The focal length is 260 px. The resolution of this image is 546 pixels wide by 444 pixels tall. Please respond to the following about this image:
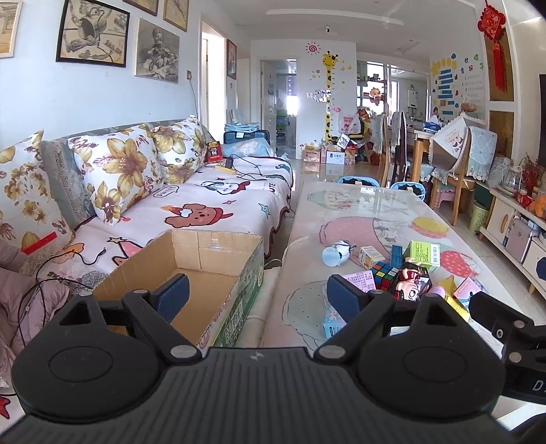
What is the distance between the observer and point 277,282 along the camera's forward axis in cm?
48.5

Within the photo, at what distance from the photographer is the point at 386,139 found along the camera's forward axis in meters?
2.47

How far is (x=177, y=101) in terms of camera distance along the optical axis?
1.87 m

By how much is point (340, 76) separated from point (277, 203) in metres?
3.64

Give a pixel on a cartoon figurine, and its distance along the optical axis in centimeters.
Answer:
(411, 280), 34.6 centimeters

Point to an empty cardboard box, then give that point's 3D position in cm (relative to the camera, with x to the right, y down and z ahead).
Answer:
[205,270], at (-12.0, 11.9, 53.9)

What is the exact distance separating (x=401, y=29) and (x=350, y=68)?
4.376 ft

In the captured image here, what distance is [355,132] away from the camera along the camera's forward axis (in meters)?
4.00

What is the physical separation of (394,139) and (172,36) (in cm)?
219.8

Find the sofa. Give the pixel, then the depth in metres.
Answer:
(212,202), 1.217 metres

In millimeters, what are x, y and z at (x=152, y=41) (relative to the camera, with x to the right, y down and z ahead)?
(-756, -1227, 1353)

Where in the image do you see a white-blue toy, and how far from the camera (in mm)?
[336, 254], 519 mm

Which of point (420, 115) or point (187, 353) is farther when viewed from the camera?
point (420, 115)

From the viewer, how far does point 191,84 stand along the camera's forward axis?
2.05 meters

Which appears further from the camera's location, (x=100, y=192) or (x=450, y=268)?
(x=100, y=192)

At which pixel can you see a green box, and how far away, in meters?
(425, 254), 0.398 meters

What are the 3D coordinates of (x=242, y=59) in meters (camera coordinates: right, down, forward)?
(-0.288, -2.588, 3.616)

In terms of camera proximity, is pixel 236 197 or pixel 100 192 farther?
pixel 236 197

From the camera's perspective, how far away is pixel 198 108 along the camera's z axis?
87.53 inches

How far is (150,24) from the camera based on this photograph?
4.156 feet

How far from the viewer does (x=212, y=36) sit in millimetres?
2498

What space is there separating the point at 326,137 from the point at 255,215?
369.0 centimetres
